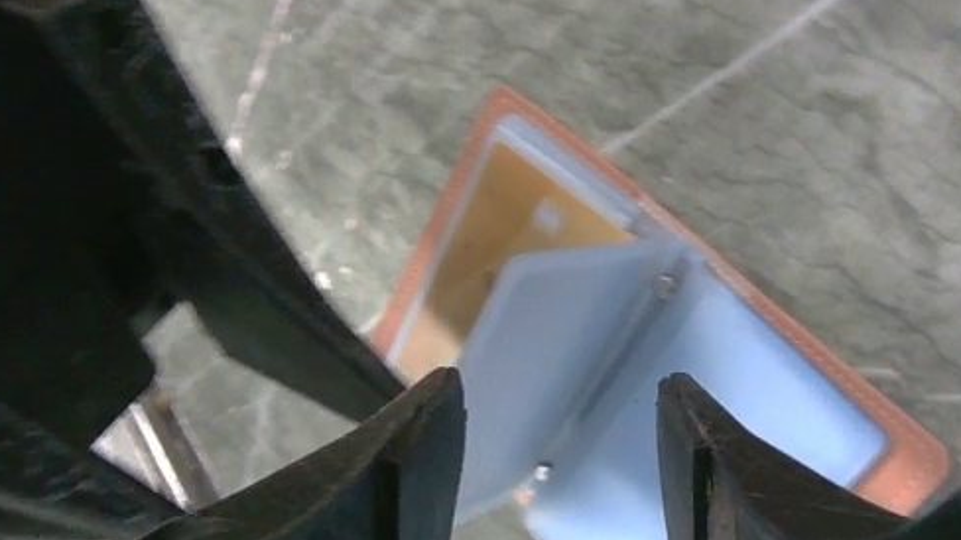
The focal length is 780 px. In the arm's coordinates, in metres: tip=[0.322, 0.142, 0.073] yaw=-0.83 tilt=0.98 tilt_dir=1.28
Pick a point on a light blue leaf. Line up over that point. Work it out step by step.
Light blue leaf: at (558, 345)
Spot straight below the gripper: (722, 339)
Offset right in the image ≈ -0.027 m
Offset up in the image ≈ 0.000 m
Image right, in the arm's axes = (cos(yaw), sin(yaw)) = (cos(-0.83), sin(-0.83)) = (0.675, -0.738)
Image up, in the arm's axes = (-sin(yaw), cos(yaw)) = (0.738, 0.675)
Move = offset right * image right + offset up * image up = -0.027 * (0.675, -0.738) + 0.000 * (0.738, 0.675) = (-0.018, 0.020) m
Goal = tip + move = (0.322, 0.142) + (-0.018, 0.020) = (0.304, 0.162) m
Length of the move = sqrt((-0.018)^2 + 0.020^2) = 0.027 m
Already lined up (within 0.02 m)? 0.027 >= 0.02, so no
